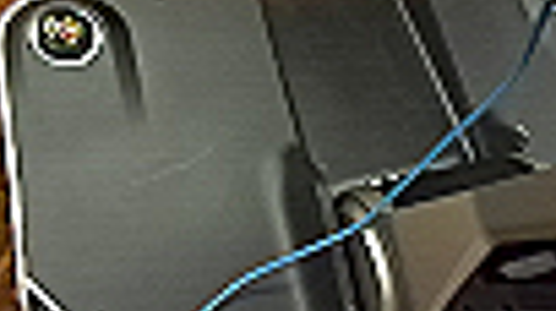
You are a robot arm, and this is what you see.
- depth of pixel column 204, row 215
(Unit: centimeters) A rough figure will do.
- 41cm or so.
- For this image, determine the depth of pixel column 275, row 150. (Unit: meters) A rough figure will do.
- Looks like 0.43m.
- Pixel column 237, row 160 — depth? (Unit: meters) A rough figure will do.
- It's 0.42m away.
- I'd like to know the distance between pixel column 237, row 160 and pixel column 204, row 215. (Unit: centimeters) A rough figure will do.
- Straight line: 5cm.
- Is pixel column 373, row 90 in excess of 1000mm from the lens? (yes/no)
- No.
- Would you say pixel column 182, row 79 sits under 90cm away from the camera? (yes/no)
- Yes.
